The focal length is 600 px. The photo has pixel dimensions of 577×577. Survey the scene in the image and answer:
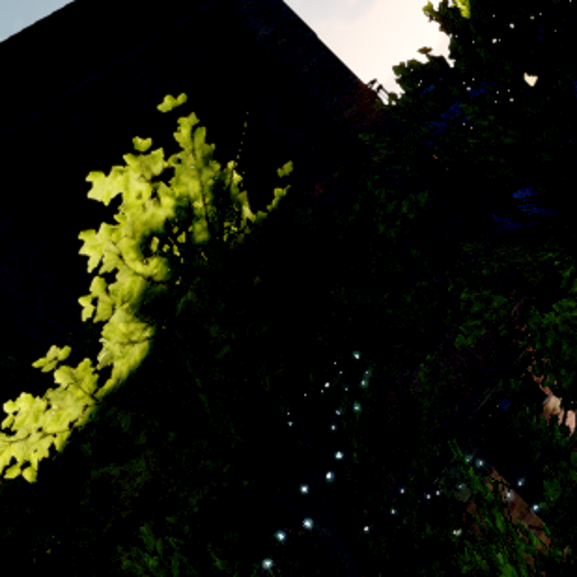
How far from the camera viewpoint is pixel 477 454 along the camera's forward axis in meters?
8.21

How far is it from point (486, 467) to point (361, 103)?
17.7 feet

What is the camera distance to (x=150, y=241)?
11.6 feet

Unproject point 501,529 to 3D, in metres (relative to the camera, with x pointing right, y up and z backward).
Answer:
(1.31, -1.45, -3.86)

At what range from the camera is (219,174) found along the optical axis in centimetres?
381

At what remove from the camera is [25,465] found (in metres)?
3.66

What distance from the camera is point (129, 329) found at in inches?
141

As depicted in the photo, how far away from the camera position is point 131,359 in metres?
3.64

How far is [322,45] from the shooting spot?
29.0 feet

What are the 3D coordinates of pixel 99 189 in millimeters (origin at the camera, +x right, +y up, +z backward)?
(-1034, 563, -3233)

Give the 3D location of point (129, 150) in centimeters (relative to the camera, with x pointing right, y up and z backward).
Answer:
(-218, 194, -801)

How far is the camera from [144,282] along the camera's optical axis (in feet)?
11.8

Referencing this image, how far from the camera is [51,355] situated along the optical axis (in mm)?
3263
